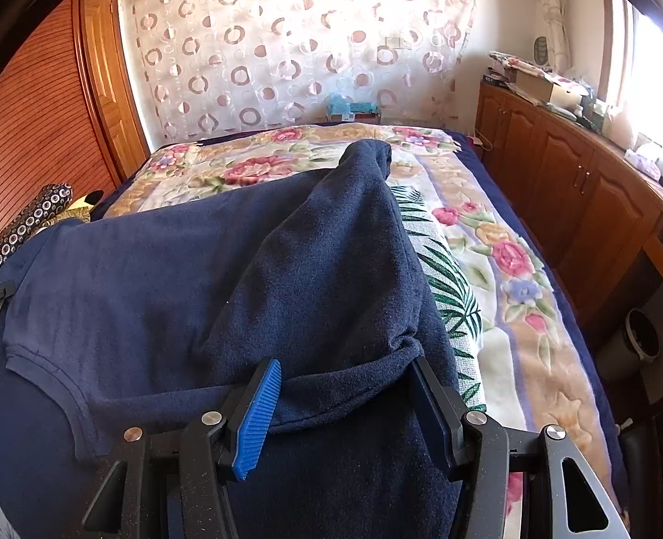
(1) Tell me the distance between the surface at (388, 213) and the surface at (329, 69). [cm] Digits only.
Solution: 180.8
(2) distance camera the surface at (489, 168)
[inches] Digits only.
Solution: 59.0
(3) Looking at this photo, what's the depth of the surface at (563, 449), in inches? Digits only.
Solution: 1.8
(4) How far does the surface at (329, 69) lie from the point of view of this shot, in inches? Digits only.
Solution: 58.3
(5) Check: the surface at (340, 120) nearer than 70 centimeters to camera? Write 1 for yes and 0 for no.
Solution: 0
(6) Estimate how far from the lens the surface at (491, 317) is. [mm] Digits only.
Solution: 408
